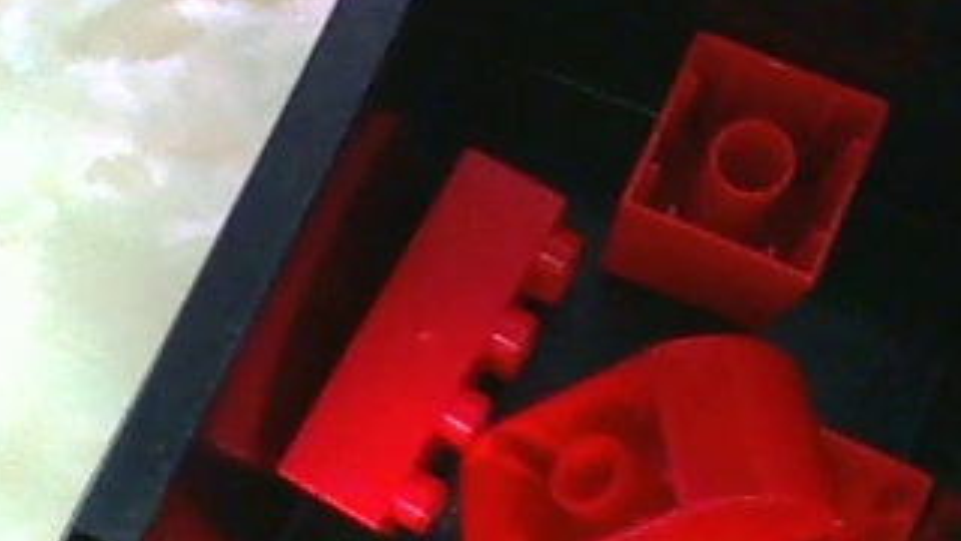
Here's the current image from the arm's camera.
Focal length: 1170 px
Suppose a toy car drives from the red lego at (758, 154) straight to the photo's left side. Does it have to cross the middle of the photo?
=> Yes
Would the horizontal pixel coordinate of the centre be smaller than that of the red lego at (758, 154)?
=> Yes
